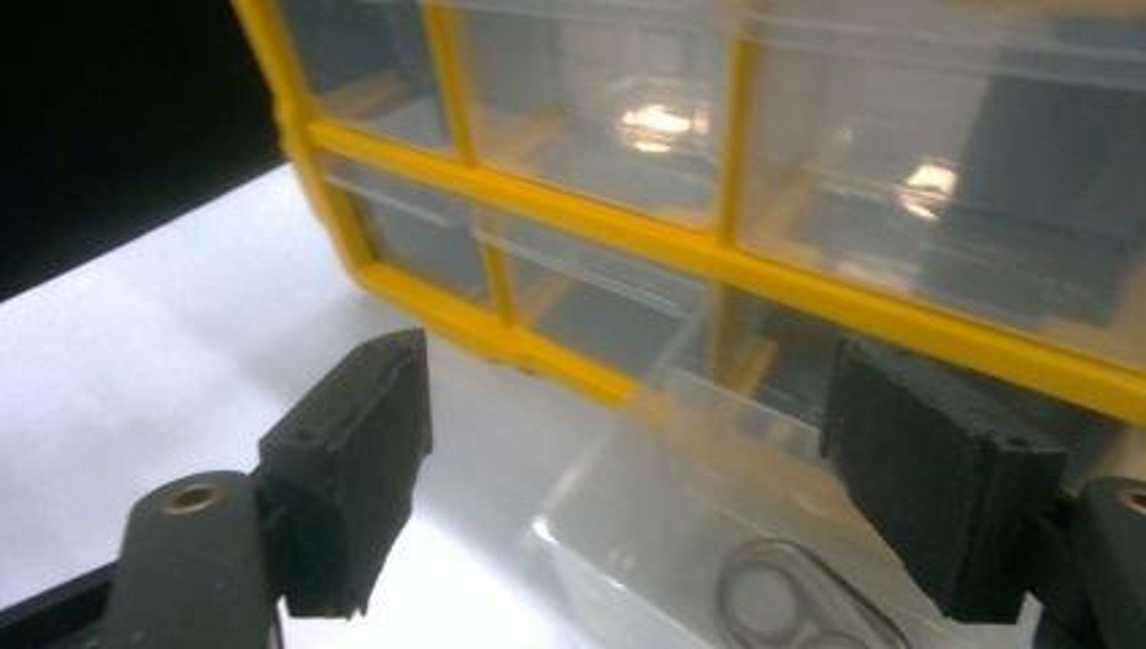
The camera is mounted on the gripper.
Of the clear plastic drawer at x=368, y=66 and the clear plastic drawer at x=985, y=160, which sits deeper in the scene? clear plastic drawer at x=368, y=66
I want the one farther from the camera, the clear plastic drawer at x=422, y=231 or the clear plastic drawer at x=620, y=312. clear plastic drawer at x=422, y=231
